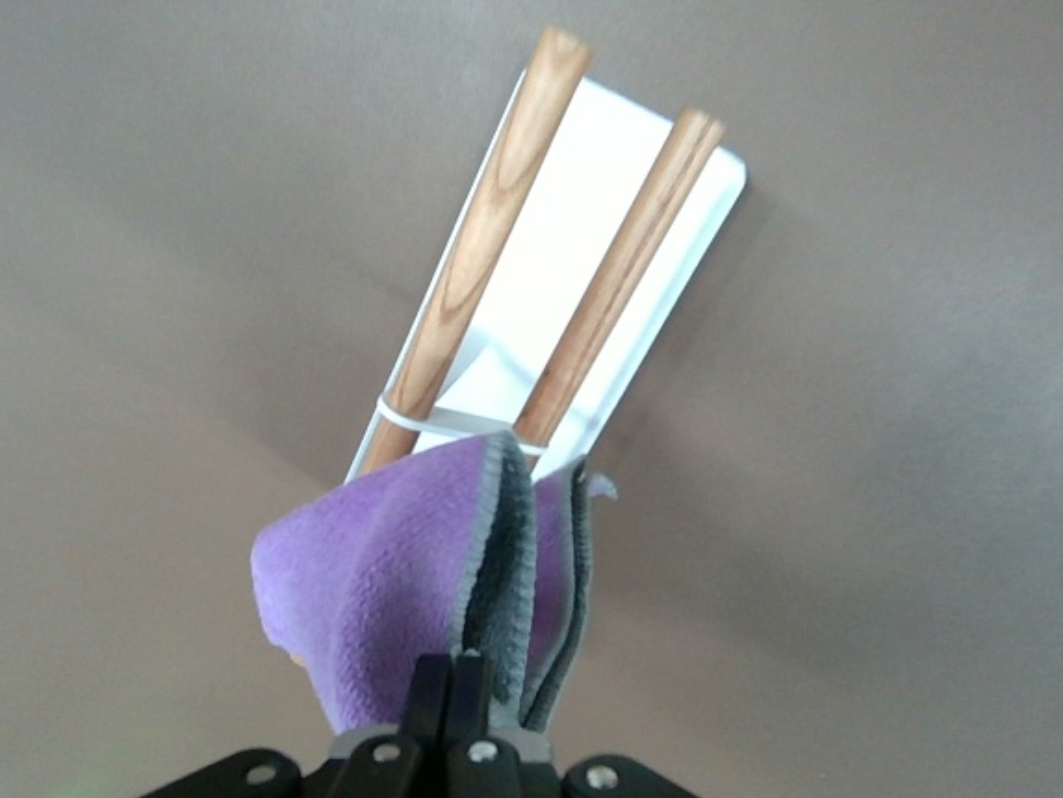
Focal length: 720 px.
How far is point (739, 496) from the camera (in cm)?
35.6
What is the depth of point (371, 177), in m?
0.344
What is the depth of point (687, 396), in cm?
34.6
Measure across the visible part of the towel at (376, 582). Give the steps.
Actual size ≈ 10.0 cm
Opposite edges: (255, 584), (589, 581)
Size in the image = √((589 − 255)² + (584 − 581)²) = 334 px
